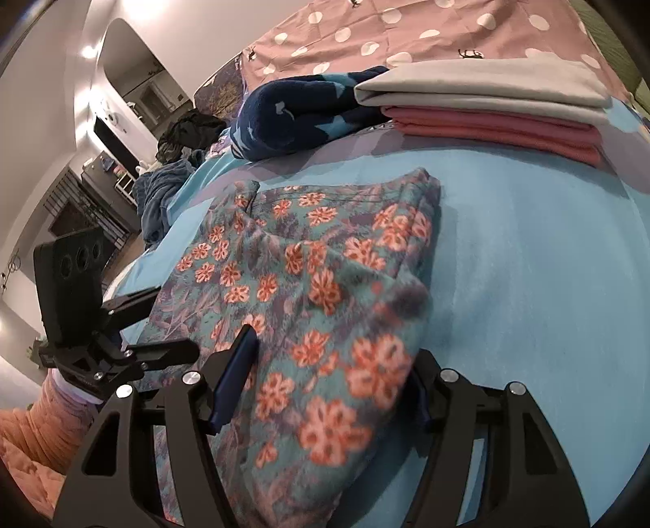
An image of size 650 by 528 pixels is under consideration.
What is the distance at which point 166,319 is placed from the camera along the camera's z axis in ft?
0.558

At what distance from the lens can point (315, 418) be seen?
0.199ft

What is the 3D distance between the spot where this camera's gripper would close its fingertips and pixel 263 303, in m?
0.036

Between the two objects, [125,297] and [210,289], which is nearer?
[210,289]

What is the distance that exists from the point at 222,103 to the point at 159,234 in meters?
0.810

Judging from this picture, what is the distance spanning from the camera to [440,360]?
0.300 feet

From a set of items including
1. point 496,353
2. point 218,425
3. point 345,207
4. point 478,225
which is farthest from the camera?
point 345,207

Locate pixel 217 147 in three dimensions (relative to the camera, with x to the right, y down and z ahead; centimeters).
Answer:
(-48.4, -53.8, 99.0)

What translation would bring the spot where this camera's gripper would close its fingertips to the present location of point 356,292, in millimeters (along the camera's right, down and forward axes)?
(11, -26, -39)

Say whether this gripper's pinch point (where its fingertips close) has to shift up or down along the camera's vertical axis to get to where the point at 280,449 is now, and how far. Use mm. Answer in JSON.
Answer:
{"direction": "down", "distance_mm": 21}

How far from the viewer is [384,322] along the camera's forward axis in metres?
0.071

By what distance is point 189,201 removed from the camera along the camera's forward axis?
2.782 ft

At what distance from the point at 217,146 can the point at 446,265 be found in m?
1.169

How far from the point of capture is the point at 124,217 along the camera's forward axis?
3283 millimetres

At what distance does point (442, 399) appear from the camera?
6.2 cm

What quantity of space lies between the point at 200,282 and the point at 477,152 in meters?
0.237

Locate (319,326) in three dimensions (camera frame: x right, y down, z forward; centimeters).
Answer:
(-0.1, 2.4, 9.5)

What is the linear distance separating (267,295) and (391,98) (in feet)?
0.598

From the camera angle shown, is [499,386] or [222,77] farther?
[222,77]

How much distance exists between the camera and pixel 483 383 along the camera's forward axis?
0.076m

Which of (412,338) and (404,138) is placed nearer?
(412,338)

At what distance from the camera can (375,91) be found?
0.579 feet

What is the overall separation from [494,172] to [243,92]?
1281 mm

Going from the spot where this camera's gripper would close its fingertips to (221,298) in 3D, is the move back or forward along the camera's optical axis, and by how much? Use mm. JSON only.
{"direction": "forward", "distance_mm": 26}

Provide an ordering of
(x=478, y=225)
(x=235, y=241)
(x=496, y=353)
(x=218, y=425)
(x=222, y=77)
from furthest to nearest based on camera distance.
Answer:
(x=222, y=77) → (x=235, y=241) → (x=478, y=225) → (x=496, y=353) → (x=218, y=425)

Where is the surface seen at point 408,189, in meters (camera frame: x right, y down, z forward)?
(0.047, -0.041, 0.127)

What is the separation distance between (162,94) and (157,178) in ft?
11.326
